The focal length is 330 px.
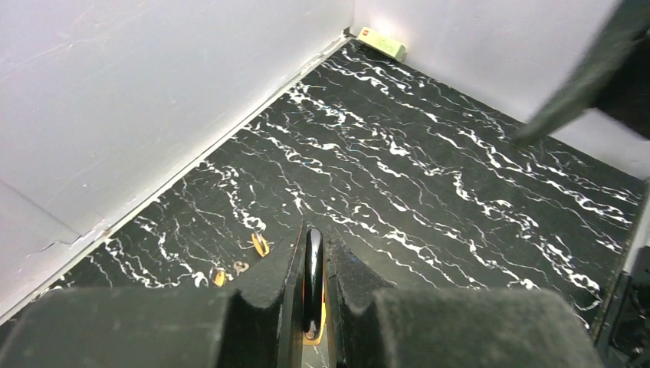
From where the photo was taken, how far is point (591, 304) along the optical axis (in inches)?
20.27

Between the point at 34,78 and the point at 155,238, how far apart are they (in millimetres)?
290

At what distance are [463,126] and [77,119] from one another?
693 mm

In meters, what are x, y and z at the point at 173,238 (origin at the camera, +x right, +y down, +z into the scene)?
(-0.252, 0.090, 0.574)

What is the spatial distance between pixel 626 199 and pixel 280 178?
653 millimetres

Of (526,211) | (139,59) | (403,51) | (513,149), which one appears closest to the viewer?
(139,59)

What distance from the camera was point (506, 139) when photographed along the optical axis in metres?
0.69

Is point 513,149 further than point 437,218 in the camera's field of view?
Yes

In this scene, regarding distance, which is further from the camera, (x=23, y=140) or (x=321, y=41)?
(x=321, y=41)

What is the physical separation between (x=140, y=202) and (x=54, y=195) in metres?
0.14

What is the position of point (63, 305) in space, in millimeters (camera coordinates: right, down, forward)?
(-27, 12, 34)

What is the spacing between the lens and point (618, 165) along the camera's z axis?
65.9 cm

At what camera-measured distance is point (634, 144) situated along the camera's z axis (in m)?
0.64

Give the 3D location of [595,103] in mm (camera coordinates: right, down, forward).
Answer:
(170, -52, 201)

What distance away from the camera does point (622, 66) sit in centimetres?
17.6

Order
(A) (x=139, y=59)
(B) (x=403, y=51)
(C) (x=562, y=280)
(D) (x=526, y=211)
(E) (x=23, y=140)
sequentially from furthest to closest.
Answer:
1. (B) (x=403, y=51)
2. (D) (x=526, y=211)
3. (C) (x=562, y=280)
4. (A) (x=139, y=59)
5. (E) (x=23, y=140)

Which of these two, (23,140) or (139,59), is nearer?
(23,140)

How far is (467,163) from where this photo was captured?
655 millimetres

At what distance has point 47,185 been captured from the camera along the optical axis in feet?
1.57

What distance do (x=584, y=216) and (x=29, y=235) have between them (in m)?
0.93

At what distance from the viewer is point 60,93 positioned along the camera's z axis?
16.78 inches

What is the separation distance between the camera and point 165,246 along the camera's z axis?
567 millimetres

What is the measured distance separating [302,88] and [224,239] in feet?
1.29
